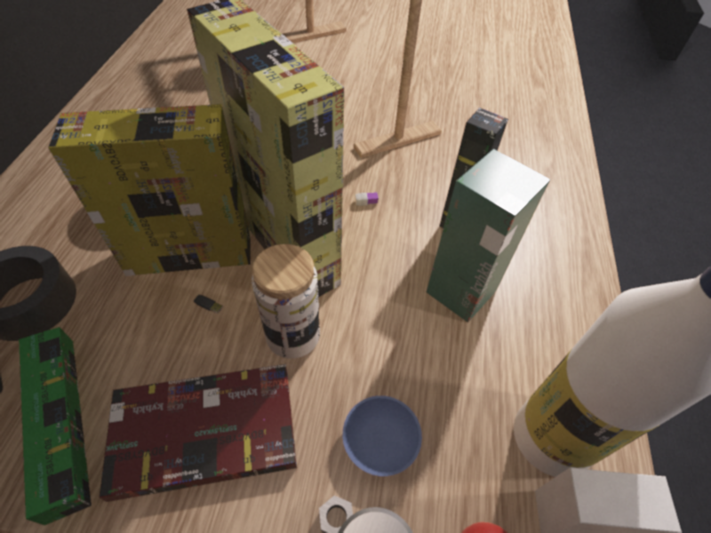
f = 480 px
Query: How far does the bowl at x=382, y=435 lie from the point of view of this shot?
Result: Roughly 52.5 cm.
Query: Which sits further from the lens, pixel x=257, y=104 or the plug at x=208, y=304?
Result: The plug at x=208, y=304.
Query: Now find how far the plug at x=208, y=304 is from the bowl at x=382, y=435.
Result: Roughly 27.5 cm.
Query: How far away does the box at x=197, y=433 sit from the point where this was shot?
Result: Roughly 50.3 cm.
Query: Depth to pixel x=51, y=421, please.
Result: Roughly 49.0 cm.
